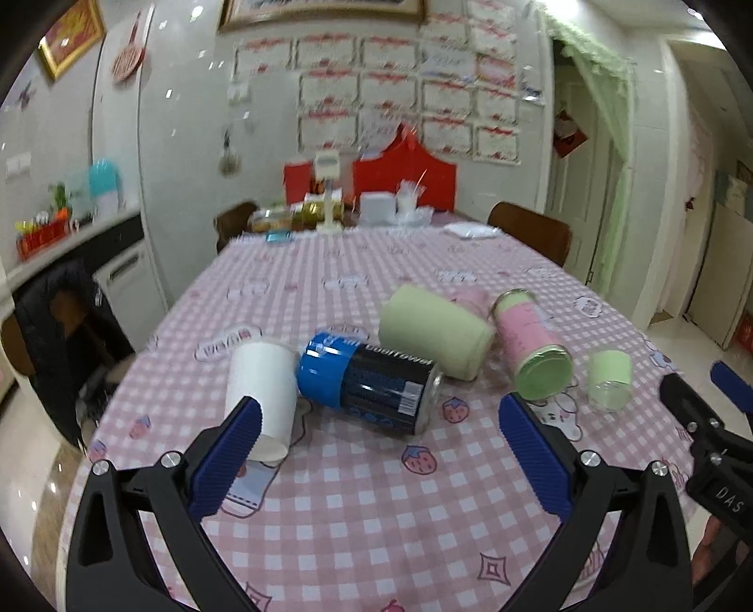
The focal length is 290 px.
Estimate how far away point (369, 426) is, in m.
0.243
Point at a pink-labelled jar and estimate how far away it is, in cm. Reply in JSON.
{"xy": [540, 362], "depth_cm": 23.6}
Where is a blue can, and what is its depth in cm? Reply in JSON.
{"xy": [390, 390], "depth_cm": 20.8}
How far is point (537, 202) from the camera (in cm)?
136.0
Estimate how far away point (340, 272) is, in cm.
53.4
